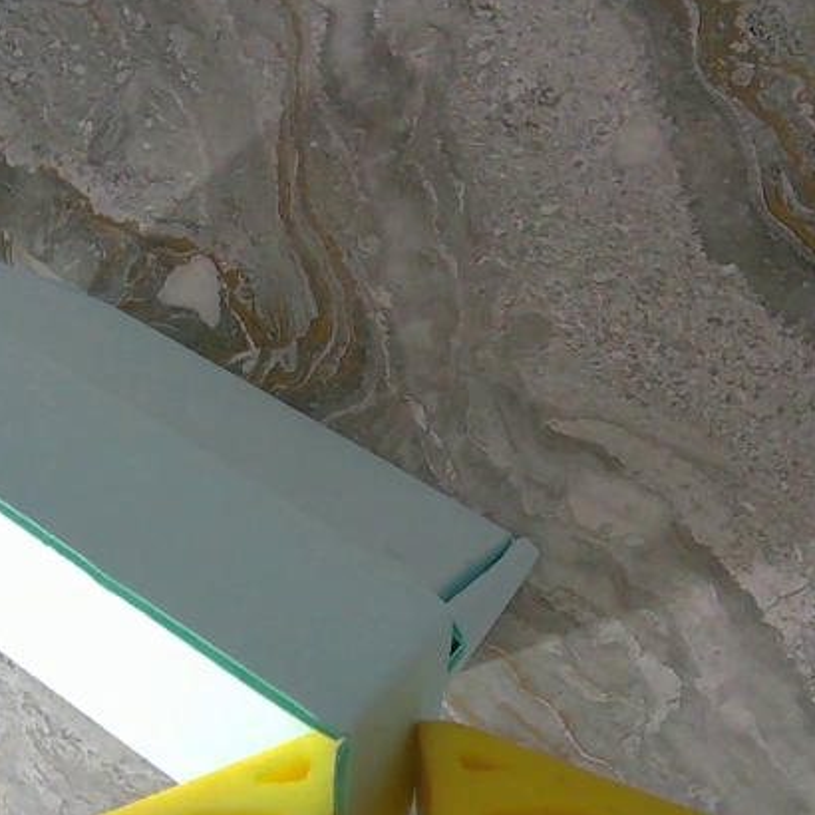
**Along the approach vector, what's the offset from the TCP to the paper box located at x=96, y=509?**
Looking down the gripper's axis, the fingertips are behind the paper box located at x=96, y=509 by 0.014 m.

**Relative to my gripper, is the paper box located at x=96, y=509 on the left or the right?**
The lateral correction needed for the paper box located at x=96, y=509 is to the left.

